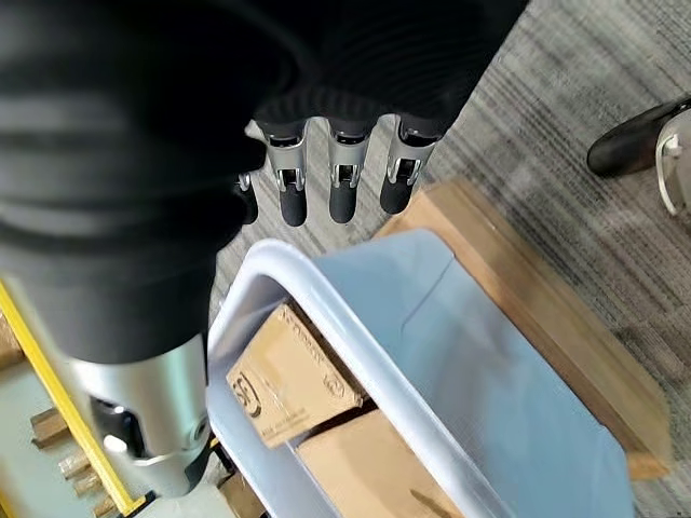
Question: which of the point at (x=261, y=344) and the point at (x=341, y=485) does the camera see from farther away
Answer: point at (x=341, y=485)

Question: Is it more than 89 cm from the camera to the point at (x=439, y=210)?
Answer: no

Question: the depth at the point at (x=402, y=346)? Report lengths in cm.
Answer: 27.0

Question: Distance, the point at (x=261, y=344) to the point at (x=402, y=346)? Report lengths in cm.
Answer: 19.1

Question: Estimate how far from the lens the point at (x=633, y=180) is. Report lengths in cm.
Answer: 45.1

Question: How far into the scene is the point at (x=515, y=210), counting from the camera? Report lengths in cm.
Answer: 53.6

